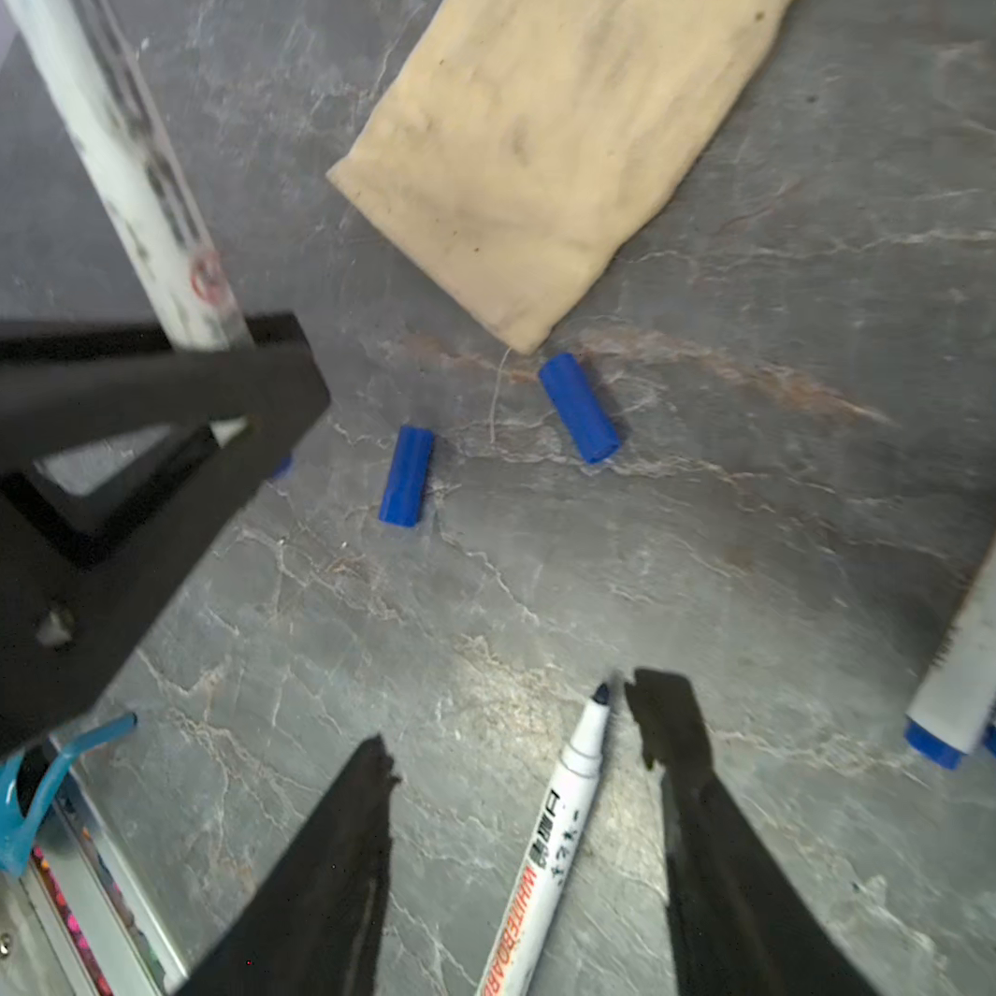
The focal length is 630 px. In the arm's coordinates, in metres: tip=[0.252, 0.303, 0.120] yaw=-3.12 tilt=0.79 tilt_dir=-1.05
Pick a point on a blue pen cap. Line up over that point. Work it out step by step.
Blue pen cap: at (566, 385)
Spot straight below the gripper: (673, 662)
Error right in the image ≈ -0.027 m
Error up in the image ≈ 0.081 m
Image right, in the arm's axes = (cos(yaw), sin(yaw)) = (cos(-3.12), sin(-3.12)) = (-1.000, -0.022)
Image up, in the arm's axes = (-sin(yaw), cos(yaw)) = (0.022, -1.000)
Move = error right × image right + error up × image up = -0.027 × (-1.000, -0.022) + 0.081 × (0.022, -1.000) = (0.029, -0.080) m
Goal = tip + move = (0.252, 0.303) + (0.029, -0.080) = (0.281, 0.223) m
Length of the move = √(0.029² + (-0.080)²) = 0.085 m
Lined up already (within 0.02 m)? 0.085 ≥ 0.02, so no
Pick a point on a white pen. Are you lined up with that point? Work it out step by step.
White pen: at (572, 787)
Spot straight below the gripper: (673, 662)
Error right in the image ≈ -0.029 m
Error up in the image ≈ -0.032 m
Image right, in the arm's axes = (cos(yaw), sin(yaw)) = (cos(-3.12), sin(-3.12)) = (-1.000, -0.022)
Image up, in the arm's axes = (-sin(yaw), cos(yaw)) = (0.022, -1.000)
Move = error right × image right + error up × image up = -0.029 × (-1.000, -0.022) + (-0.032) × (0.022, -1.000) = (0.028, 0.033) m
Goal = tip + move = (0.252, 0.303) + (0.028, 0.033) = (0.280, 0.336) m
Length of the move = √(0.028² + 0.033²) = 0.043 m
Lined up (within 0.02 m)? 0.043 ≥ 0.02, so no
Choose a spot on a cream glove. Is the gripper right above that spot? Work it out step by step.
Cream glove: at (584, 58)
Spot straight below the gripper: (673, 662)
Error right in the image ≈ -0.018 m
Error up in the image ≈ 0.193 m
Image right, in the arm's axes = (cos(yaw), sin(yaw)) = (cos(-3.12), sin(-3.12)) = (-1.000, -0.022)
Image up, in the arm's axes = (-sin(yaw), cos(yaw)) = (0.022, -1.000)
Move = error right × image right + error up × image up = -0.018 × (-1.000, -0.022) + 0.193 × (0.022, -1.000) = (0.022, -0.193) m
Goal = tip + move = (0.252, 0.303) + (0.022, -0.193) = (0.274, 0.110) m
Length of the move = √(0.022² + (-0.193)²) = 0.194 m
Lined up (within 0.02 m)? 0.194 ≥ 0.02, so no
